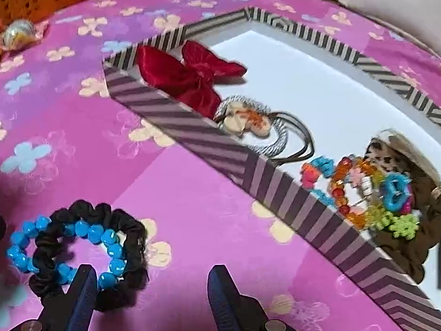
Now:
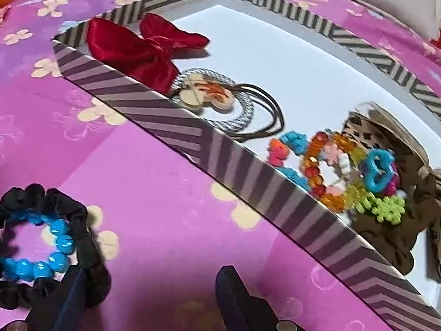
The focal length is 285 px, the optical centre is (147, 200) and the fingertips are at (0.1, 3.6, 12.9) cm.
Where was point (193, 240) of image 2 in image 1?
[235, 251]
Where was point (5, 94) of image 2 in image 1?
[54, 110]
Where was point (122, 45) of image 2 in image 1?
[168, 71]
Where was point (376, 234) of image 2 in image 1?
[393, 249]
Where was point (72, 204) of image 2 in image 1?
[131, 217]
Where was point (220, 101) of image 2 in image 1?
[259, 127]
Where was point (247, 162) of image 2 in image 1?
[286, 185]
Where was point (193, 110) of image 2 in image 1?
[236, 136]
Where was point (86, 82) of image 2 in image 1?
[136, 104]
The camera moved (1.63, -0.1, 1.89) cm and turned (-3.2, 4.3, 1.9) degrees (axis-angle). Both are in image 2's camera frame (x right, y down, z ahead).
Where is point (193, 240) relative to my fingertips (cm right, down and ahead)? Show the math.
In image 1: (235, 251)
Lens distortion: too large to triangulate
Depth ≈ 13.7 cm
Right of the camera = (x - centre x) × depth / focal length = (193 - 147) × 13.7 / 285 = 2.2 cm
Down from the camera = (y - centre y) × depth / focal length = (240 - 200) × 13.7 / 285 = 1.9 cm
Offset = (right, down, depth) - fingertips = (2.2, 1.9, 13.7) - (0.1, 3.6, 12.9) = (2.1, -1.7, 0.8) cm
If I closed now, would that point be between the fingertips? maybe
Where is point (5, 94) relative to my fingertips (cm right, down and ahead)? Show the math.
In image 1: (54, 110)
Lens distortion: too large to triangulate
Depth ≈ 21.3 cm
Right of the camera ≈ -12.3 cm
Down from the camera ≈ -9.2 cm
Offset = (right, down, depth) - fingertips = (-12.3, -9.2, 21.3) - (0.1, 3.6, 12.9) = (-12.4, -12.8, 8.4) cm
If I closed now, would that point be between the fingertips? no
